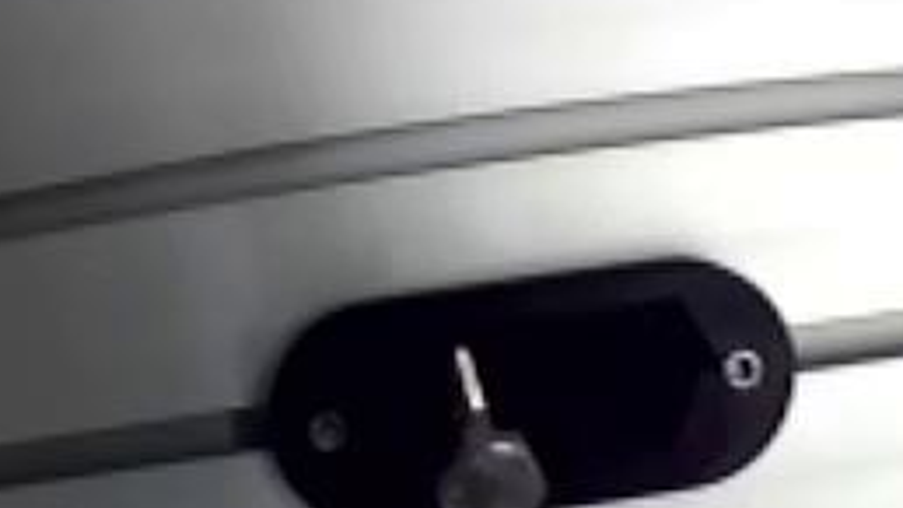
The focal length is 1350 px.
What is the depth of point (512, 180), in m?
0.253
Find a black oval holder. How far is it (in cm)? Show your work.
Pixel: (649, 376)
Edge pixels: (260, 439), (797, 363)
Size in the image = √((797 - 260)² + (439 - 363)²) = 542 px
Real size ≈ 10.6 cm
Depth = focal length · real size / size in the image = 1350 · 10.6 / 542 = 26.4 cm
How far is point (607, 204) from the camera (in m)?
0.254
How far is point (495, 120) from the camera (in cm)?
25.6
